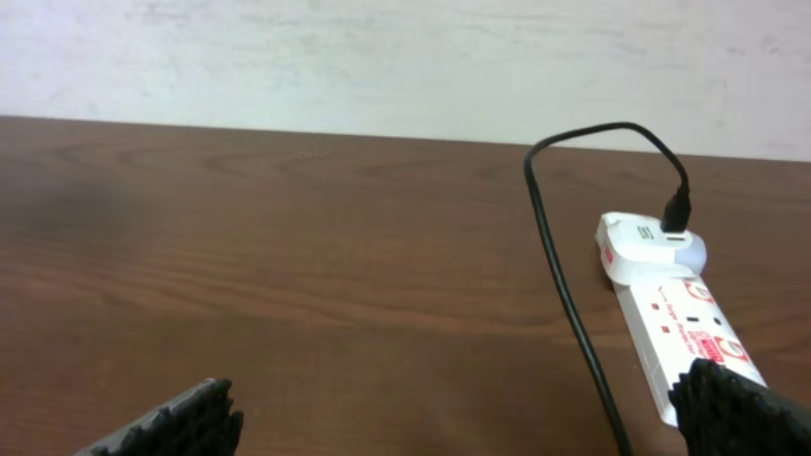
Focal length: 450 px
Query: How far to the left or right of where the gripper is pointing is the white adapter at (654, 262)? Use a full sentence.
Result: Measured sideways from the fingers, the position of the white adapter at (654, 262) is 15.0 centimetres to the right.
Query: How far does the hand have to reach forward to get level with the white adapter at (654, 262)? Use a full sentence.
Result: In the pointing direction, the distance still to close between the jaws and the white adapter at (654, 262) is 21.6 centimetres.
